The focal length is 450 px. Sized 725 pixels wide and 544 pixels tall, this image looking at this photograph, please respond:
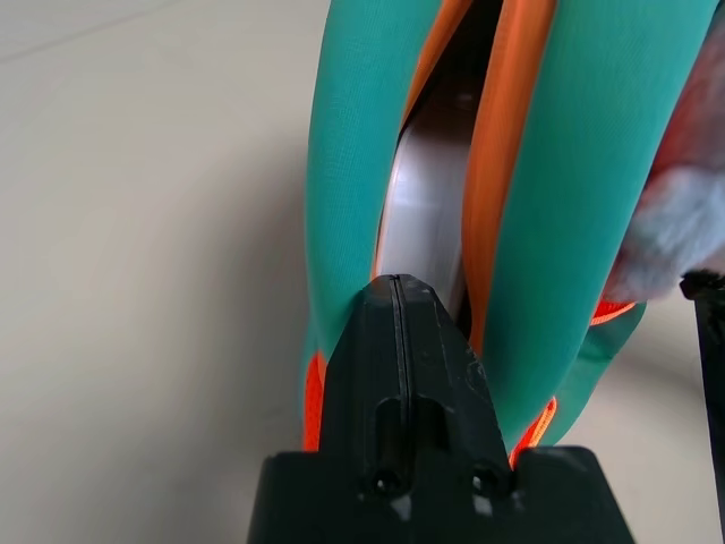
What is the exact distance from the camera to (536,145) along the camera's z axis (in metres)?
0.092

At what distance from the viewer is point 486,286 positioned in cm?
10.7

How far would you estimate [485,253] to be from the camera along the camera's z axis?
0.347 feet

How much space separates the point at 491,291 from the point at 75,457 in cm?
18.3

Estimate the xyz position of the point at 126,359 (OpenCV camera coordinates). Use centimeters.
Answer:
(-11.4, 3.9, 21.3)

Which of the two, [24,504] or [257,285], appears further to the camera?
[257,285]

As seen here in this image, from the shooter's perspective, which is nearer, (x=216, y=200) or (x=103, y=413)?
(x=103, y=413)

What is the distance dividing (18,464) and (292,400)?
11.4cm

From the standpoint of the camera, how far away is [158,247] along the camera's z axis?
0.848 ft

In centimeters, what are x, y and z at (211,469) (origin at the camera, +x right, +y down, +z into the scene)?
(-6.7, 8.5, 19.8)

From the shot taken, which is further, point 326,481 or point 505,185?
point 505,185

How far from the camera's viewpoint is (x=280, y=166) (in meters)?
0.339

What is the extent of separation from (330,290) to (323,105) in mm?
42

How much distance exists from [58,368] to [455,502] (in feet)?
0.676

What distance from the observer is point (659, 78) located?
82 millimetres

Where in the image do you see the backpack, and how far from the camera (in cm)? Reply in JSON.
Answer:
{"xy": [350, 171], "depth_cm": 10.1}

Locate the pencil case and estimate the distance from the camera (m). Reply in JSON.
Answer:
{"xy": [426, 215], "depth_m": 0.126}

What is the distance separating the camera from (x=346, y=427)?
7.2cm

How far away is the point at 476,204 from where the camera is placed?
0.342 ft
